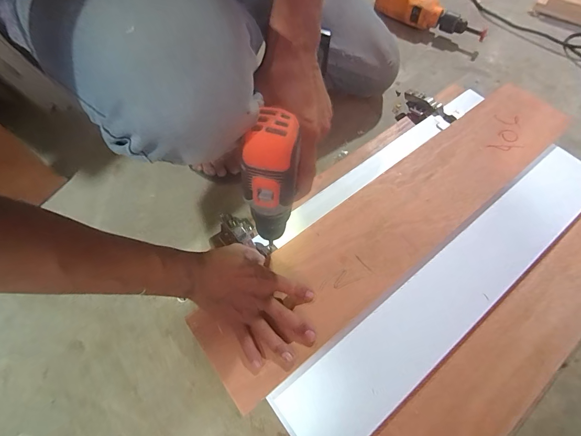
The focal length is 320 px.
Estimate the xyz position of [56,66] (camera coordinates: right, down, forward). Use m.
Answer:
(-0.167, -0.109, 0.244)

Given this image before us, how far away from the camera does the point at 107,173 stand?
0.609 metres

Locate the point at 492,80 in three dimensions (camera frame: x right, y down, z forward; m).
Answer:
(0.449, -0.303, 0.671)

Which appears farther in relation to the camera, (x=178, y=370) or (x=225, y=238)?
(x=225, y=238)

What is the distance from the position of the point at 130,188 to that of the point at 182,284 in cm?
30.6

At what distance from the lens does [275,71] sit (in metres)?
0.295

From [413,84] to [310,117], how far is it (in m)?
0.494

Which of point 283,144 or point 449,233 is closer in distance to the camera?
point 283,144

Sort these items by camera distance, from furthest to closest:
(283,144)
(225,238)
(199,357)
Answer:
(225,238) > (199,357) > (283,144)

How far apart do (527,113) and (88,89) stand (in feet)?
2.136

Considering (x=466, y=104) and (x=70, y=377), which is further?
(x=466, y=104)

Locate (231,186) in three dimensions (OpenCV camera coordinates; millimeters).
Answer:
(-100, -54, 561)

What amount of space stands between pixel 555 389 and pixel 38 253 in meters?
0.592

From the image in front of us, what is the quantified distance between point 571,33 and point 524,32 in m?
0.107

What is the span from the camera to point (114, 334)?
0.464 m

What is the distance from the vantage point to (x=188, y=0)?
18.9 centimetres

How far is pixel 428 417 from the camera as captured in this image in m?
0.367

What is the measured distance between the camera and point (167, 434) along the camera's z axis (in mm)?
399

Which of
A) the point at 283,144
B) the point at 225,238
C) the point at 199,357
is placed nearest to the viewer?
the point at 283,144

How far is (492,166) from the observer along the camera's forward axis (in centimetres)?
48.9

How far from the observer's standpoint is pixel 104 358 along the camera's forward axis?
44.8 cm

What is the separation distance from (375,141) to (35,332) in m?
0.617

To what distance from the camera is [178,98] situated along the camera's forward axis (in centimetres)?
19.5
